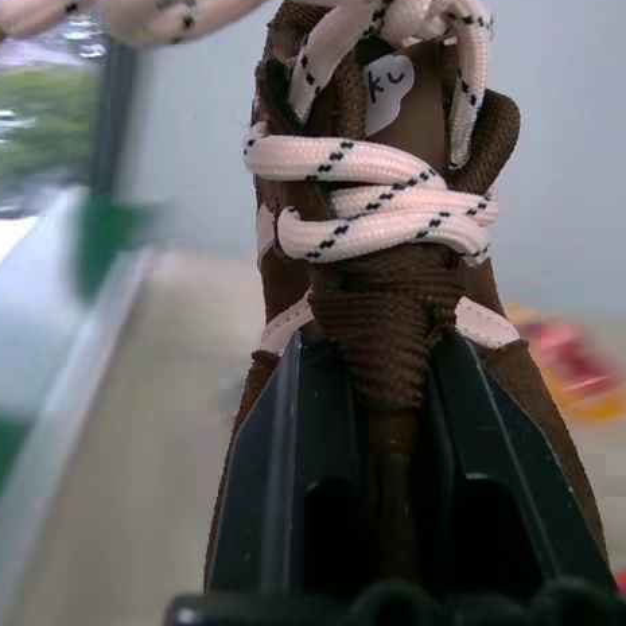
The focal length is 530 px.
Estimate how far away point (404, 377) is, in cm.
7.0
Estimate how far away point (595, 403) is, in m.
0.576
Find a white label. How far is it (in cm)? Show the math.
Pixel: (389, 77)
Edges: (388, 56), (391, 123)
Span in the image = sqrt((391 - 388)^2 + (123 - 56)^2) = 67 px
Physical span ≈ 1.1 cm
Distance from the camera = focal length * physical span / span in the image = 530 * 1.1 / 67 = 8.7 cm
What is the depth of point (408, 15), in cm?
7.7
